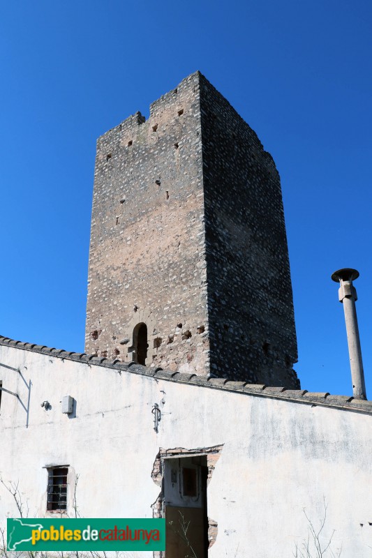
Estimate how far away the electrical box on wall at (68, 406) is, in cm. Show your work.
Edges: (68, 395), (67, 415)
Actual span ≈ 34.5 cm
Span in pixels = √((68 − 67)² + (415 − 395)²) = 20 px
Focal length ≈ 510 px
Distance = focal length × actual span / span in pixels = 510 × 34.5 / 20 = 879.8 cm
